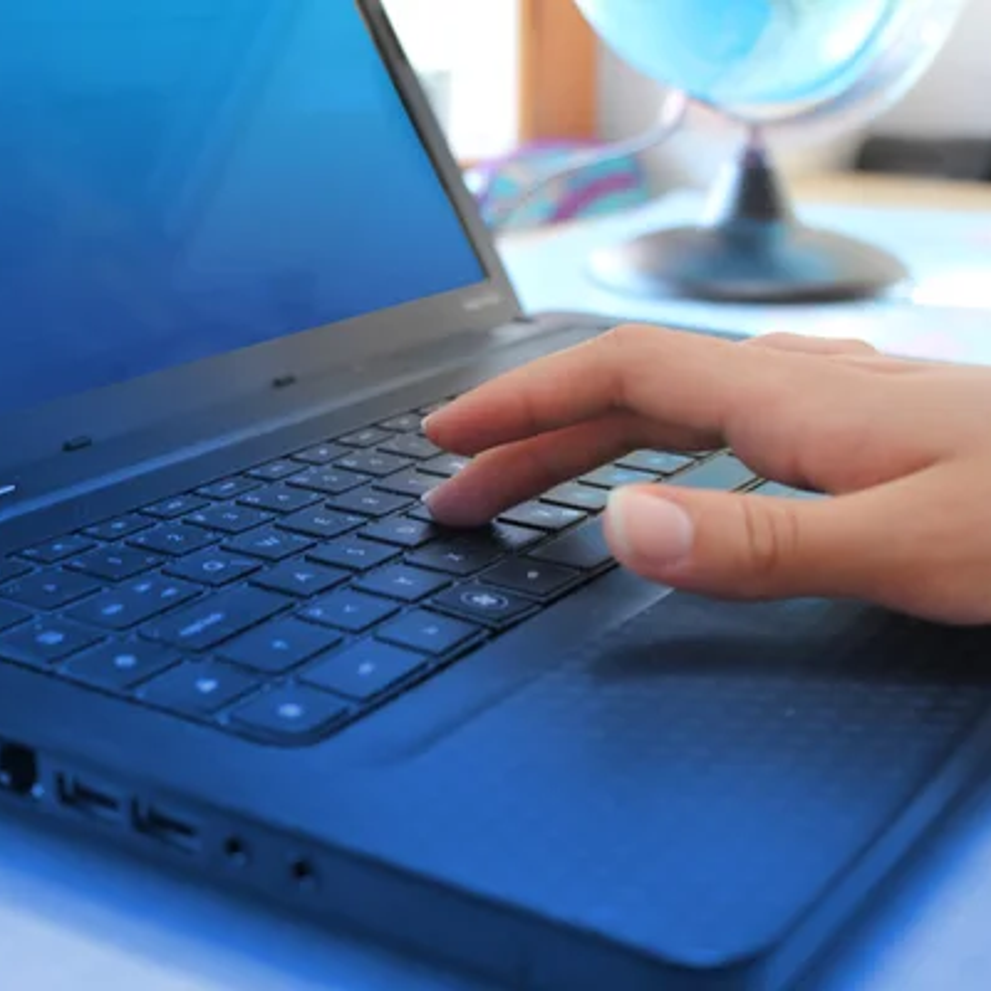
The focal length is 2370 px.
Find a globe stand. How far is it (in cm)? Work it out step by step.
Position in the image: (749, 251)
Opposite edges: (598, 251), (905, 268)
Size in the image = √((905 - 598)² + (268 - 251)²) = 307 px
True size ≈ 12.5 cm
Distance from the camera = focal length × true size / size in the image = 2370 × 12.5 / 307 = 96.5 cm
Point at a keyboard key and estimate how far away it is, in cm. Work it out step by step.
Position in the image: (216, 618)
Opposite edges: (147, 637), (293, 600)
Size in the image = √((293 - 147)² + (637 - 600)²) = 151 px
True size ≈ 3.1 cm
Distance from the camera = focal length × true size / size in the image = 2370 × 3.1 / 151 = 48.7 cm
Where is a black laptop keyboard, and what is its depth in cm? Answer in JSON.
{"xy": [283, 585], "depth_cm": 51.2}
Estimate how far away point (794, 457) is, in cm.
52.2
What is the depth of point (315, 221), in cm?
73.3
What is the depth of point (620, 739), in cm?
44.8
